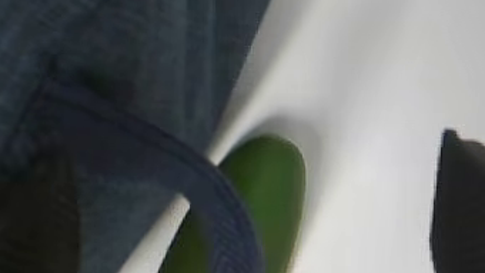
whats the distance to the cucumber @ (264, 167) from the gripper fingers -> About 0.140 m
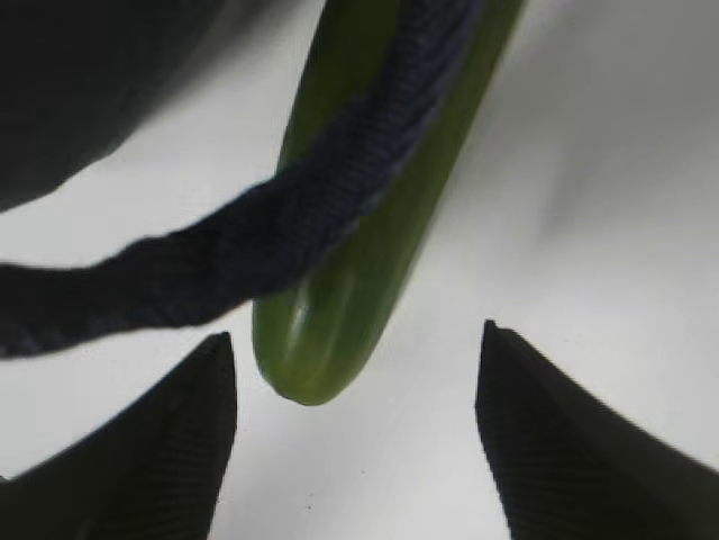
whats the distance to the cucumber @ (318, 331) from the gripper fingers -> About 0.041 m
